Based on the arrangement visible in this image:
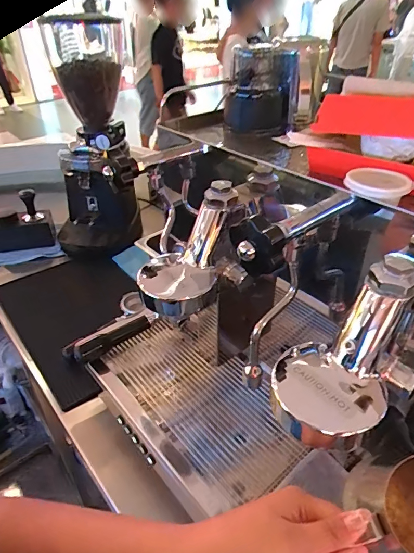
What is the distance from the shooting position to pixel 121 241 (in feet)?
3.543

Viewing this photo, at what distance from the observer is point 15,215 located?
1053 millimetres

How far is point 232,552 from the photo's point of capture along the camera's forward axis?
10.16 inches

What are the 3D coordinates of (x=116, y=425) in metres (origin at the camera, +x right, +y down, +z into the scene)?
(-0.169, 0.279, 0.717)

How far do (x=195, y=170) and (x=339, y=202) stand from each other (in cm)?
24.4

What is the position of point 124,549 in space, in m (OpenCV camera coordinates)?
(-0.061, 0.202, 0.283)

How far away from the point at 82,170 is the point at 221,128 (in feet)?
1.690

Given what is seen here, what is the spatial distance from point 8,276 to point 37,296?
0.107 meters

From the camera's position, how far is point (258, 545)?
0.258 meters

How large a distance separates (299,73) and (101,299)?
0.703m

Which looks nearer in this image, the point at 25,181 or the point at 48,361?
the point at 48,361

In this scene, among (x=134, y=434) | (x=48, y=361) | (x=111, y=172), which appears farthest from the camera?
(x=48, y=361)

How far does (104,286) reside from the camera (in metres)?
1.016

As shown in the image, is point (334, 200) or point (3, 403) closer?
point (334, 200)

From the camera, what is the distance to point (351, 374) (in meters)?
0.327

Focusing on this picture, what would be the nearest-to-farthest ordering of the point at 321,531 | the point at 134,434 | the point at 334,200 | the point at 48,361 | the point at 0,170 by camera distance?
1. the point at 321,531
2. the point at 334,200
3. the point at 134,434
4. the point at 48,361
5. the point at 0,170

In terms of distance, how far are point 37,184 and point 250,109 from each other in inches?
45.06

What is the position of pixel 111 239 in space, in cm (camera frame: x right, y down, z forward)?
(-27.2, -10.5, 109.2)

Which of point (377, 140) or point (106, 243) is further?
point (106, 243)

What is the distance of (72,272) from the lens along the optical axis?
1.022 meters

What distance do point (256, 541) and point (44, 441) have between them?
143.1 cm

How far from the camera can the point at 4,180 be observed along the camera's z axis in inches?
57.07

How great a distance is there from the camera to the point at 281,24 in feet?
6.656
